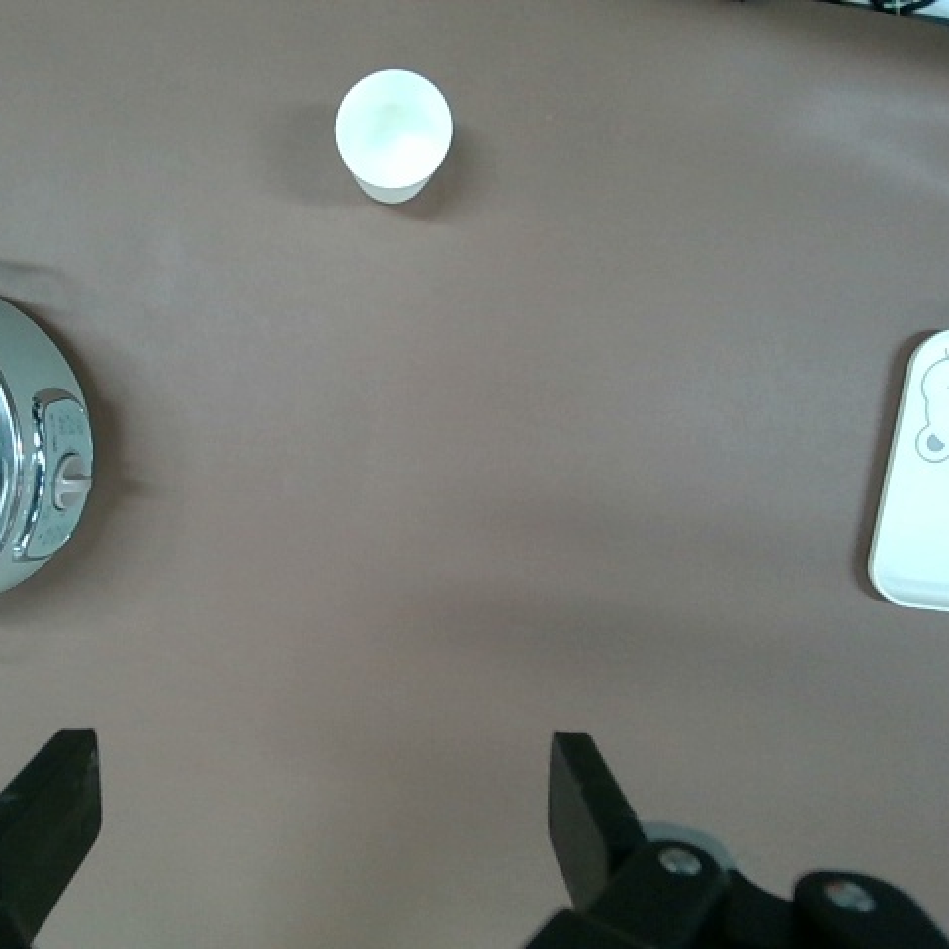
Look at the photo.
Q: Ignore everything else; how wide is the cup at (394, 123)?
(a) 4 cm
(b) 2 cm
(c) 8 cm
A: c
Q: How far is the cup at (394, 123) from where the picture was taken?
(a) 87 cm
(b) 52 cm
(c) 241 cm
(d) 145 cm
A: b
